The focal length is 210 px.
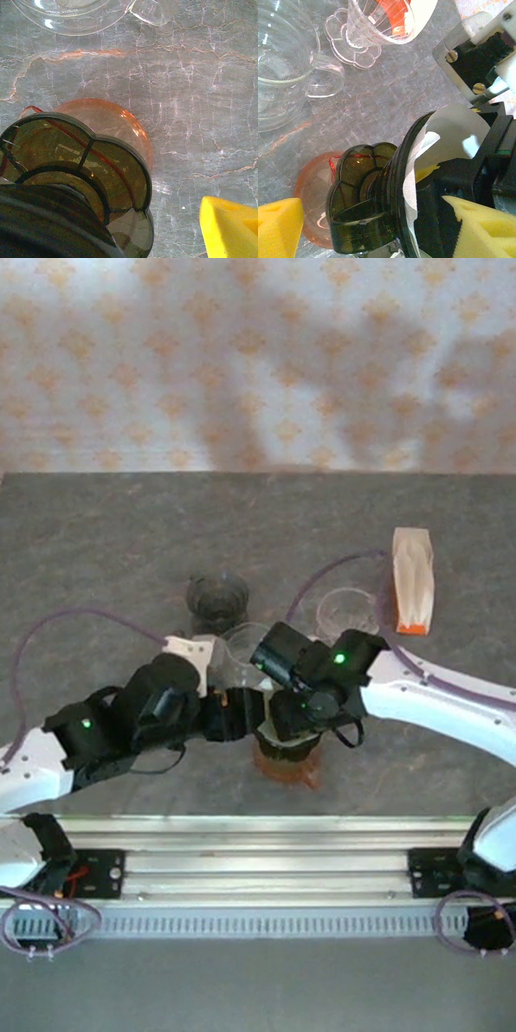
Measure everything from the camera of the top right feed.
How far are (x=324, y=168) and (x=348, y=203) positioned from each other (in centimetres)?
9.9

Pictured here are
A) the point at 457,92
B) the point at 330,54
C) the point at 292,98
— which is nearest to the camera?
the point at 292,98

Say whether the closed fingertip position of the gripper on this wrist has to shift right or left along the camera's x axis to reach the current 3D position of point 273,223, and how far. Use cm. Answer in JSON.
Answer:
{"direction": "left", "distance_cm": 2.9}

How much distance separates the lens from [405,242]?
9.1cm

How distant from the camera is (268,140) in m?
0.212

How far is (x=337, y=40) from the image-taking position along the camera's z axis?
29.6 centimetres

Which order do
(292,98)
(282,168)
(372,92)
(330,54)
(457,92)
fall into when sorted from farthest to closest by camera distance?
1. (457,92)
2. (372,92)
3. (330,54)
4. (292,98)
5. (282,168)

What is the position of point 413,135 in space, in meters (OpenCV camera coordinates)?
(0.014, 0.003, 0.114)

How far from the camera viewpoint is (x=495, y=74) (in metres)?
0.102

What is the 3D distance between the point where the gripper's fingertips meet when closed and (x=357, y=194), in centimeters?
6.9

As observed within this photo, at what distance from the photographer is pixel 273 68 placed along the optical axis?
0.766 feet

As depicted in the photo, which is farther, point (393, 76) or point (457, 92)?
point (457, 92)

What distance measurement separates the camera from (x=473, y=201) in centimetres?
9.7

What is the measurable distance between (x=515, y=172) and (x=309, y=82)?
23.8cm

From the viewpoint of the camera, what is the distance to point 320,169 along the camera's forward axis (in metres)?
0.237

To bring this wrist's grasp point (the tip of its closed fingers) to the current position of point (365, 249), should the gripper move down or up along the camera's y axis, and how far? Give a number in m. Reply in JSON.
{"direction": "down", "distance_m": 0.018}

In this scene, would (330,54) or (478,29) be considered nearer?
(478,29)

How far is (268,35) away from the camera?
0.240 meters

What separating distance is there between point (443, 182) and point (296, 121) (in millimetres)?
190

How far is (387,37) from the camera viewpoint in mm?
248

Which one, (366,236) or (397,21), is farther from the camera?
(397,21)

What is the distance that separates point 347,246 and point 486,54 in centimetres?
10.6

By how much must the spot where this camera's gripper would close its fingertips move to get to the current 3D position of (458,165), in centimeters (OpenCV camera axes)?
(4.4, -1.6, 1.9)

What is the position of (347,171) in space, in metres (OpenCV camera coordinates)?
(-0.030, 0.033, 0.159)

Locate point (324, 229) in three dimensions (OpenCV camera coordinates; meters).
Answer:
(-0.067, 0.108, 0.221)

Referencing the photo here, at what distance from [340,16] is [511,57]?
290 mm

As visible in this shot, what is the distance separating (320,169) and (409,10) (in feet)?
0.816
